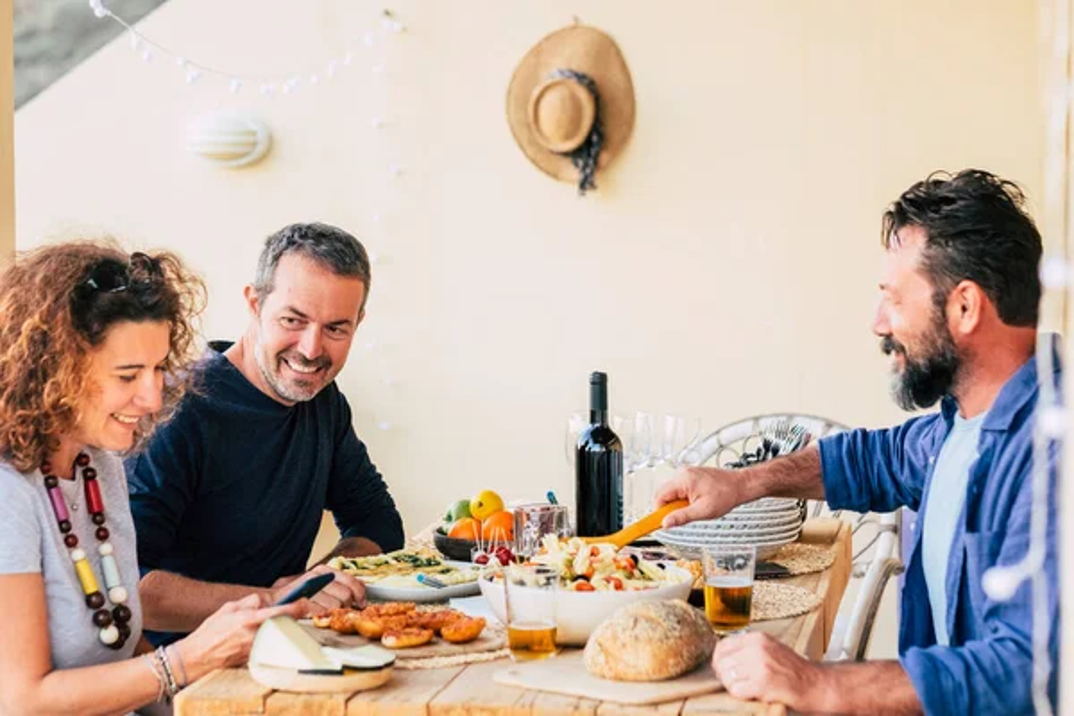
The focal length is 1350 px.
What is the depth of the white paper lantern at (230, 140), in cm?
439.8
